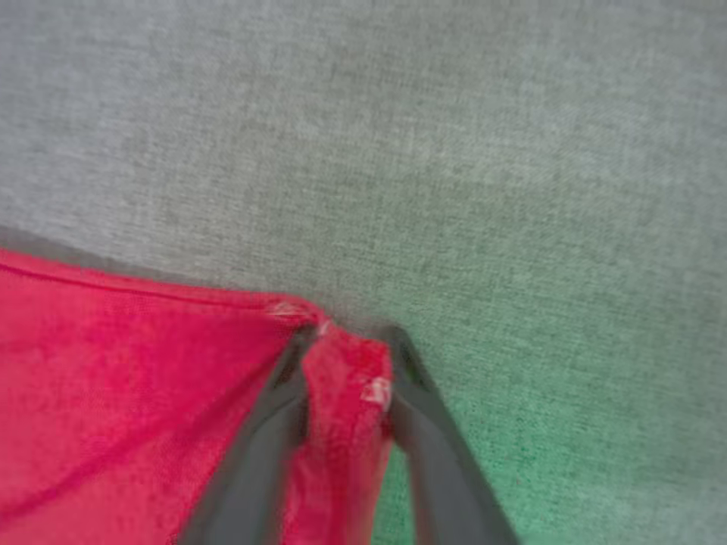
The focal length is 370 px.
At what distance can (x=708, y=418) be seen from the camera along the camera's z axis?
0.094m

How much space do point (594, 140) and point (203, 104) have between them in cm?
9.9

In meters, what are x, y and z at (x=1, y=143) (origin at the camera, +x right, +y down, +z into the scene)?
(-0.105, -0.037, 0.099)

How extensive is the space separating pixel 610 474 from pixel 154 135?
149 millimetres

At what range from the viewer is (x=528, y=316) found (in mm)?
95

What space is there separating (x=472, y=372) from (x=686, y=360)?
5.2cm

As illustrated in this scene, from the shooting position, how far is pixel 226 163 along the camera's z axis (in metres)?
0.097

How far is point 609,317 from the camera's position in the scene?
0.094 meters

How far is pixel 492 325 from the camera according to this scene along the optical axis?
9.6 centimetres

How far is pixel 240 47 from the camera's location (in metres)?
0.094

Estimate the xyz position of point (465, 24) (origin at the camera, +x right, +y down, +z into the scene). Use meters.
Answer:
(0.025, -0.061, 0.091)

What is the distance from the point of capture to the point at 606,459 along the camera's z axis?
9.6cm

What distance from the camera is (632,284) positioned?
0.305ft

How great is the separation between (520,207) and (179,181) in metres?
0.089

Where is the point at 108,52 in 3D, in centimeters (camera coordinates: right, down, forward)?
(-7.0, -6.1, 9.6)

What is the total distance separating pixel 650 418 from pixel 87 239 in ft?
0.511

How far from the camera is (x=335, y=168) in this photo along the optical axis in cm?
9.5

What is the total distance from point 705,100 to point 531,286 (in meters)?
0.062
